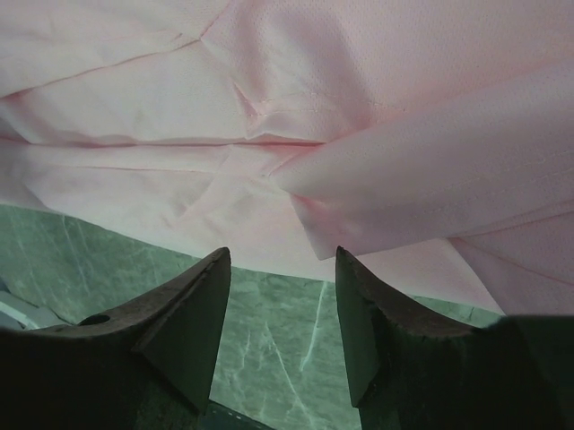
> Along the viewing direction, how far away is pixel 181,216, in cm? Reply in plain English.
From where the picture was taken, pixel 181,216 is about 24 centimeters away.
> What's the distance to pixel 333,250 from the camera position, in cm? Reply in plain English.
In this image, the depth of pixel 333,250 is roughly 19 centimeters.
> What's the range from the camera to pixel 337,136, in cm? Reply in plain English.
The estimated depth of pixel 337,136 from the camera is 16 centimeters.
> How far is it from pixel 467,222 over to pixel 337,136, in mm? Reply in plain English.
The 3D distance between pixel 467,222 and pixel 337,136 comes to 68 millimeters.
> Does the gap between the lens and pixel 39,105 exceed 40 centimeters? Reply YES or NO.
NO
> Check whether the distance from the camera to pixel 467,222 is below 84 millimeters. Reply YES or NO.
NO
